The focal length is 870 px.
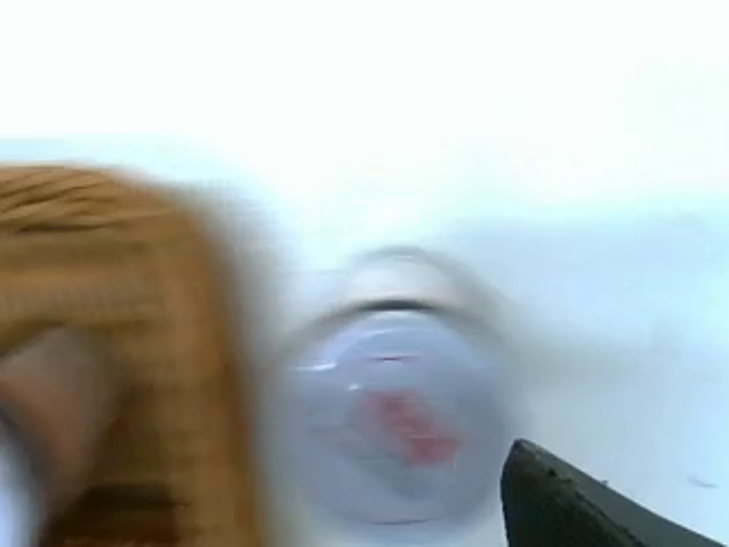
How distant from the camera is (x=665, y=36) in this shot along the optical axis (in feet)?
0.939

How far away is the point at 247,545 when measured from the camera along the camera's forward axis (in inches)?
11.03

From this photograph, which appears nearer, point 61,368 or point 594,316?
point 61,368

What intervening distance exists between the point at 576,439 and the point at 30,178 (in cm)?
20.2

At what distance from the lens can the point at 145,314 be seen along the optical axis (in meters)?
0.303

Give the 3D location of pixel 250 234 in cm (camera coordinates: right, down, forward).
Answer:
(-4.0, -1.3, 30.4)

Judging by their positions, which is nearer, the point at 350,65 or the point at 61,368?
the point at 61,368

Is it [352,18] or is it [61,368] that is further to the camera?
[352,18]

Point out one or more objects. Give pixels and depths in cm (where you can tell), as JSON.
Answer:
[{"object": "jar", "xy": [394, 419], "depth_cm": 21.7}, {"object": "tray", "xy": [230, 370]}]

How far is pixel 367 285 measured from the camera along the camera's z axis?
306 mm

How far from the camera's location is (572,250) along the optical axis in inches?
11.81

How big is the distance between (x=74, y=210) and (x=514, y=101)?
14.3cm

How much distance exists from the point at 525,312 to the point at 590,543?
199 millimetres

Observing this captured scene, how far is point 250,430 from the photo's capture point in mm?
307

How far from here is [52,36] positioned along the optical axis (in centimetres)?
29.3

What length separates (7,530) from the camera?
218mm

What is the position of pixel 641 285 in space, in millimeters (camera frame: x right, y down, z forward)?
(92, 5, 301)

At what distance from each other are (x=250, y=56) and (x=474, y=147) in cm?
8.0
